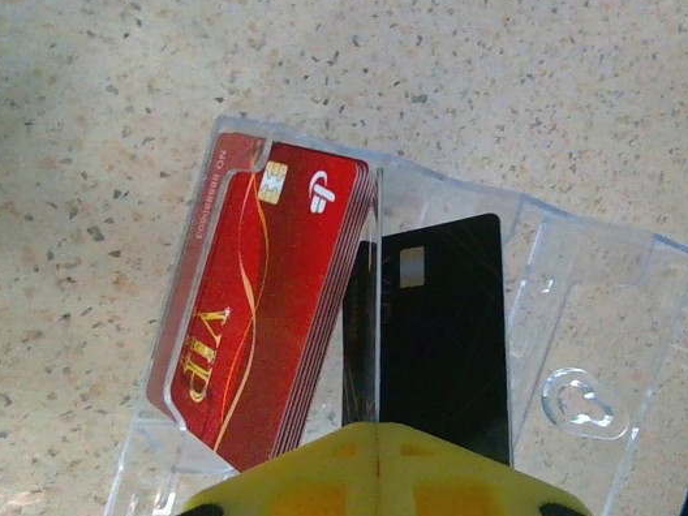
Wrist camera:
**Which side of the black card at [444, 385], left or right from the camera's view, can a gripper come in from sideways with no risk of bumping the red card at [248, 344]?**
right

**To lose sight of the case at [596, 292] as quickly as possible by panning, which way should the camera go, left or right?**
left

**To push the case at [596, 292] off the nearer of the photo's left and right edges, which side of it do I poke, left or right?**
left

**If the picture were rotated 90 degrees to the left, would the black card at [444, 385] sit above or below the red card at [248, 344]?**
above

